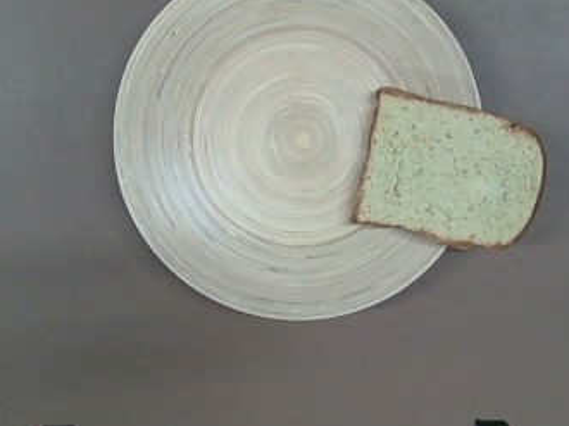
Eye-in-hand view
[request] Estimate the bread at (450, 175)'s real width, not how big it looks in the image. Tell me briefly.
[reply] The bread at (450, 175) is roughly 5.5 inches across.
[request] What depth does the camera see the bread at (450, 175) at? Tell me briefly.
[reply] Along the camera's viewing axis, the bread at (450, 175) is 20.9 inches out.
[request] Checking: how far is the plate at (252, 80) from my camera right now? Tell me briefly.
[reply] In this image, the depth of the plate at (252, 80) is roughly 22.4 inches.
